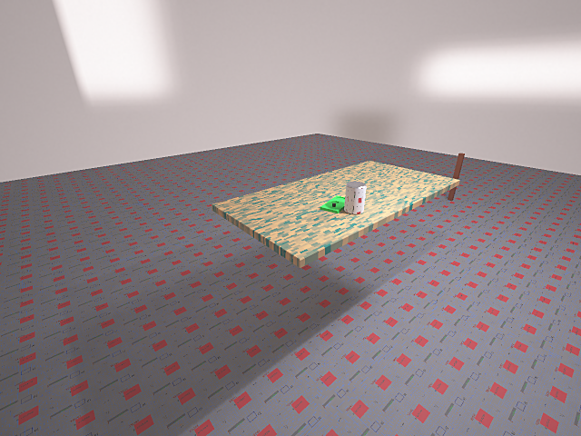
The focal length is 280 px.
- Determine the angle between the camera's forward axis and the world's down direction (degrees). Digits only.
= 65
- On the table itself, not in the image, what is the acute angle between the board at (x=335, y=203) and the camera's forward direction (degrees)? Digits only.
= 34
